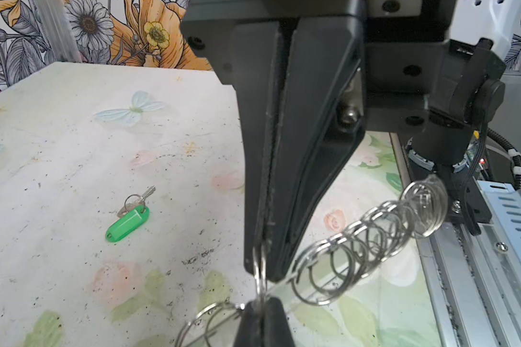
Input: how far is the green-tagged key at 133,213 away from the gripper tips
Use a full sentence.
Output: Measured from the fingertips, the green-tagged key at 133,213 is 30.0cm away.
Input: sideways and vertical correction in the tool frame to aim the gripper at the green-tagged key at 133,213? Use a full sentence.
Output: To line the gripper up with the green-tagged key at 133,213 in its own frame, it should move 14.0cm left and 14.3cm down.
